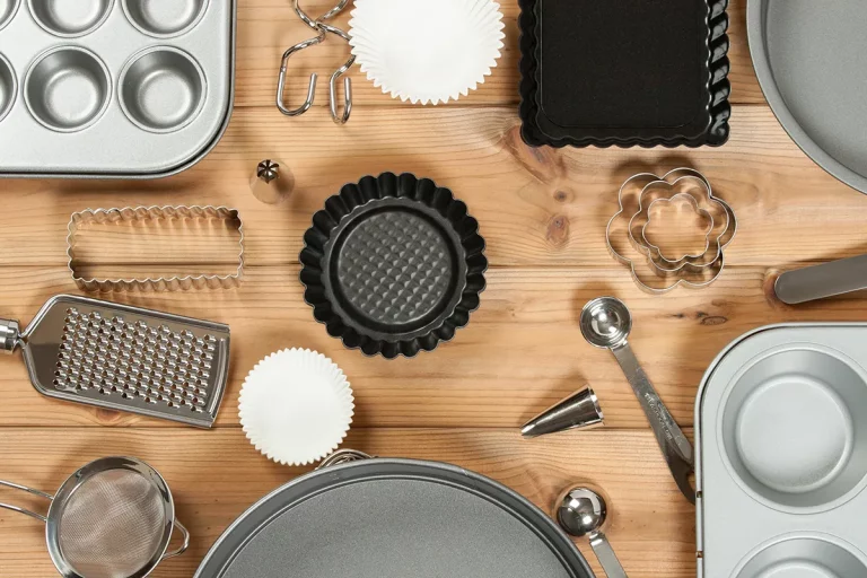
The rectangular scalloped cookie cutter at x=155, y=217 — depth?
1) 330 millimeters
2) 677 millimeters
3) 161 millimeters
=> 2)
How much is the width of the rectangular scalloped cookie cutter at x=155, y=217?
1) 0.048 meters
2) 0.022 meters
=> 1)
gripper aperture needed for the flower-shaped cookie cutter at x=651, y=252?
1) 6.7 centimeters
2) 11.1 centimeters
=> 1)
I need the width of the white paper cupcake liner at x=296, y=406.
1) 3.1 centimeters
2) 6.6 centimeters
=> 2)
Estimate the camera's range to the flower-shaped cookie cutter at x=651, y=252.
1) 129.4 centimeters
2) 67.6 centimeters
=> 2)
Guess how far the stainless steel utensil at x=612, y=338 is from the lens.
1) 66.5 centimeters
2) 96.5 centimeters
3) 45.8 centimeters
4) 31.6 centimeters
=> 1)
